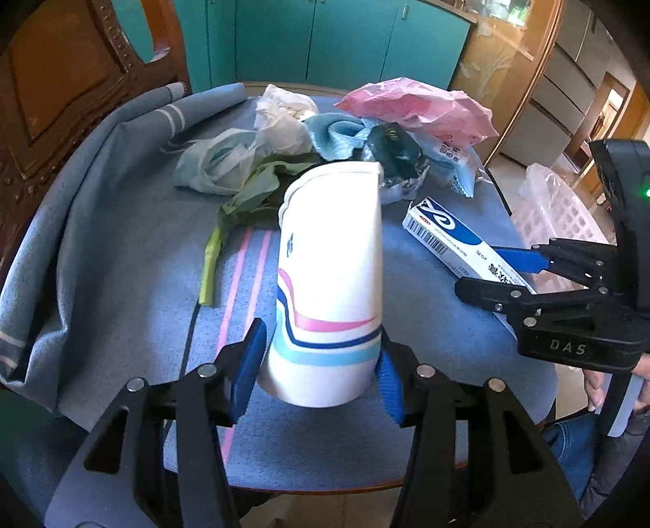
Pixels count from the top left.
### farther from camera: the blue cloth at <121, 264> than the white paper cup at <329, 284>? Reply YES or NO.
YES

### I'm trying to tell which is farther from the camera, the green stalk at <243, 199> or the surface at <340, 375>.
I think the green stalk at <243, 199>.

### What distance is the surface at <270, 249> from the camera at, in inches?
Around 6.5 inches.

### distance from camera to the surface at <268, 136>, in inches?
The depth is 6.2 inches.

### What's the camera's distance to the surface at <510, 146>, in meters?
Depth: 1.161 meters.

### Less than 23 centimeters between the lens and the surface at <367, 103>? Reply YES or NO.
YES

